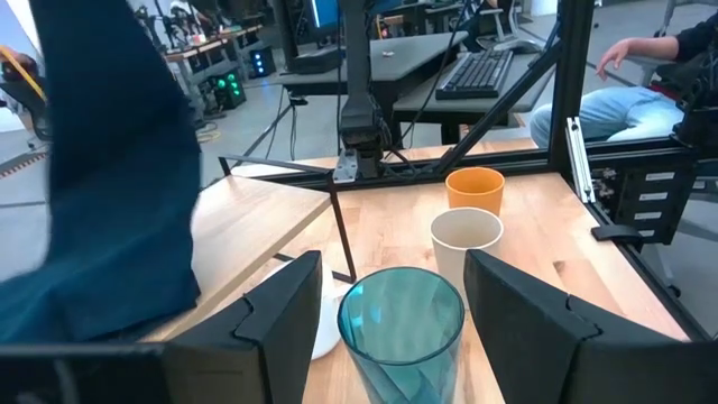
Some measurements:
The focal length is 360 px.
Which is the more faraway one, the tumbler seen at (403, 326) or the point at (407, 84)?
The more distant is the point at (407, 84).
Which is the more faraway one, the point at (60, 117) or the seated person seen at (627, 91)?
The more distant is the seated person seen at (627, 91).
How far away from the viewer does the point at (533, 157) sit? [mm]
Roughly 741 millimeters.
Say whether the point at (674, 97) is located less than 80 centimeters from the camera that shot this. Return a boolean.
False
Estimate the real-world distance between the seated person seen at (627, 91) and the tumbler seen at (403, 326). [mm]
Just about 1763 millimeters.
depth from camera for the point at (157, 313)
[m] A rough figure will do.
Looks like 0.30 meters.
